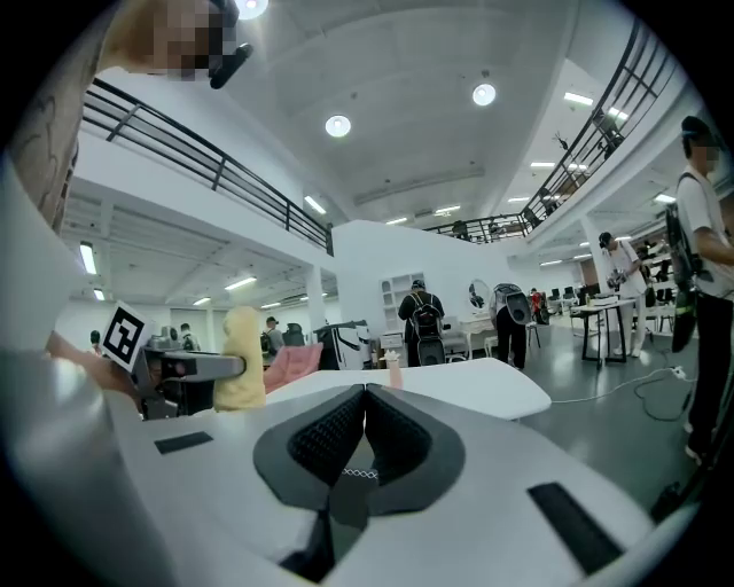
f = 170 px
Input: Which of the spot at (377, 147) and the spot at (274, 166) is the camera farther from?
Output: the spot at (377, 147)
Input: Which of the spot at (506, 224) and the spot at (451, 298) is the camera farther from?
Output: the spot at (506, 224)
Input: Which of the spot at (251, 253) and the spot at (284, 300) is the camera farther from?
Output: the spot at (284, 300)
Input: Depth of the spot at (372, 193) from the viewer?
Output: about 661 centimetres
Input: Find the distance between the spot at (274, 166) and the spot at (251, 253).
Output: about 205 centimetres
Input: Length of the straight line joining the spot at (377, 147) and the spot at (451, 298)?
Output: about 506 centimetres
Input: What distance is there between the spot at (506, 224) and the spot at (284, 300)?
Output: about 864 centimetres
